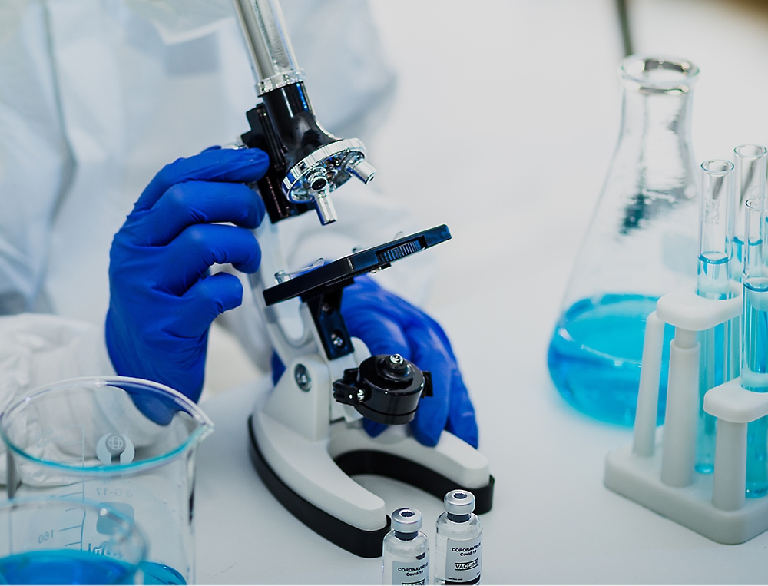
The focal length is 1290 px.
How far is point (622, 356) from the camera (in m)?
0.58
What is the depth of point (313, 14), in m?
0.76
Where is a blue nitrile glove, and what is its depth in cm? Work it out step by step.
Position in the image: (181, 264)
Opposite edges: (140, 377), (225, 149)
Size in the image = sqrt((225 - 140)^2 + (377 - 149)^2) = 243 px
Real size: about 10.3 cm
Distance = focal length * real size / size in the image = 1290 * 10.3 / 243 = 54.7 cm
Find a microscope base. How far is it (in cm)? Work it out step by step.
Position in the image: (359, 455)
Opposite edges: (257, 471), (492, 482)
Size in the image = sqrt((492 - 257)^2 + (482 - 471)^2) = 235 px
Real size: about 9.9 cm
Distance = focal length * real size / size in the image = 1290 * 9.9 / 235 = 54.3 cm
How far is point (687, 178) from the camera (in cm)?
58.9
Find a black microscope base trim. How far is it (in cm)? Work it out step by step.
Position in the image: (352, 468)
Opposite edges: (266, 486), (492, 498)
Size in the image = sqrt((492 - 266)^2 + (498 - 486)^2) = 226 px
Real size: about 9.6 cm
Distance = focal length * real size / size in the image = 1290 * 9.6 / 226 = 54.8 cm
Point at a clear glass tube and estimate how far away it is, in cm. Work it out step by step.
Position in the image: (714, 289)
Opposite edges: (707, 473), (719, 160)
Size in the image = sqrt((719 - 707)^2 + (473 - 160)^2) = 313 px
Real size: about 12.6 cm
Distance = focal length * real size / size in the image = 1290 * 12.6 / 313 = 51.9 cm
